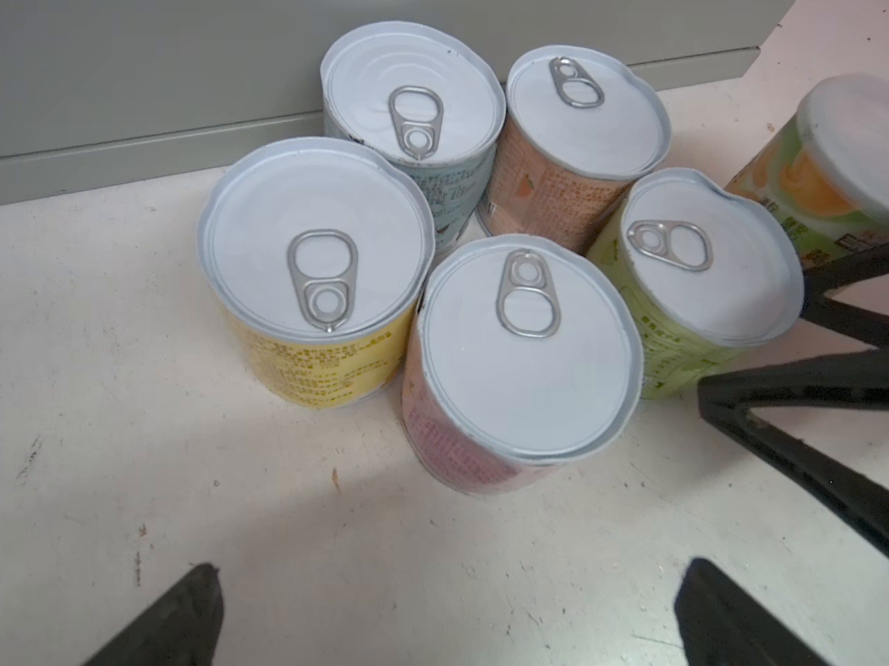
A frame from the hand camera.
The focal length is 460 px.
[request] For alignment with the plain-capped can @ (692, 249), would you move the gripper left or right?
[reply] right
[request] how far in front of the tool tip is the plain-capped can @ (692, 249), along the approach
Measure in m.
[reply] 0.109
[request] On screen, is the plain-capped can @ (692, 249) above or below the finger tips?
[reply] above
